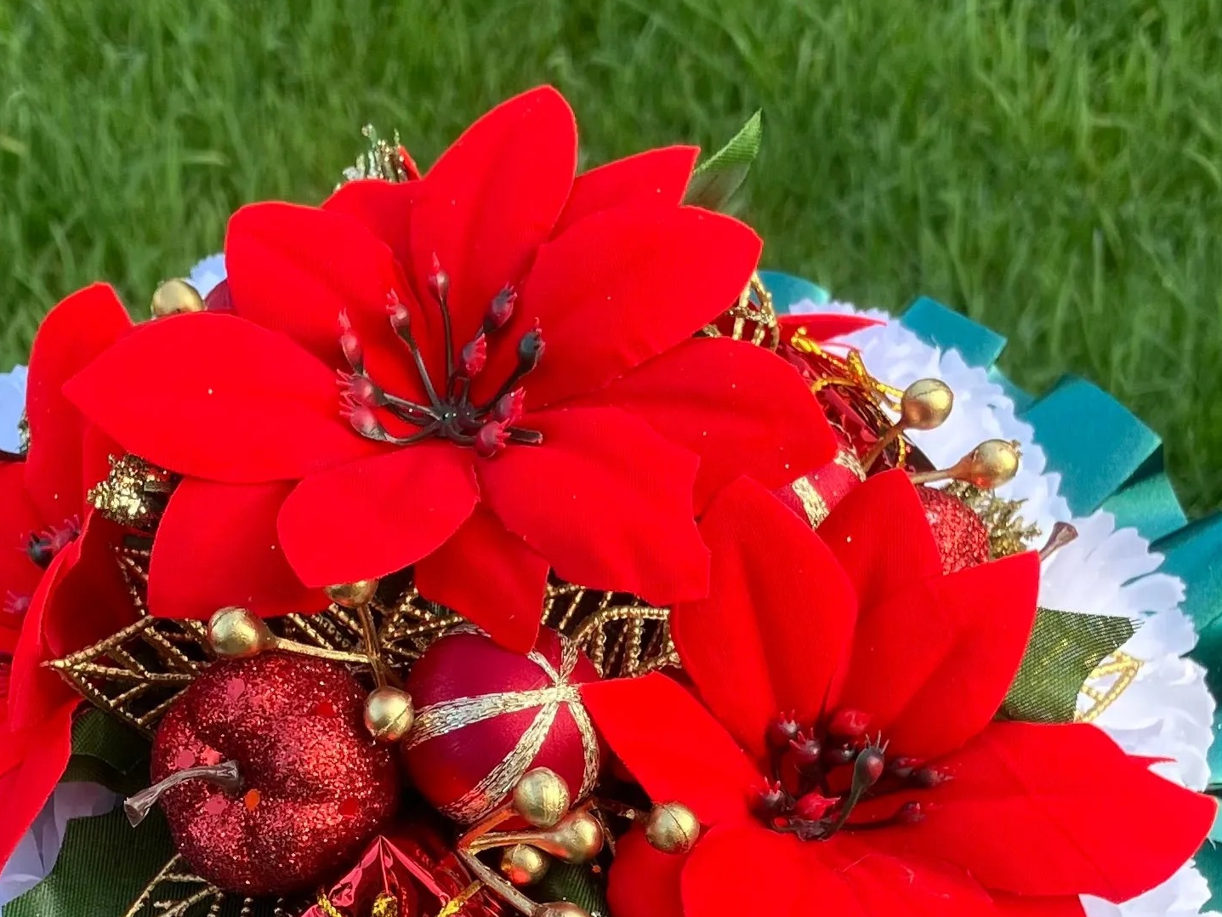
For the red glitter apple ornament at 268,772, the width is 45 mm.
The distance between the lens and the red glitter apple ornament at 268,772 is 520 mm.
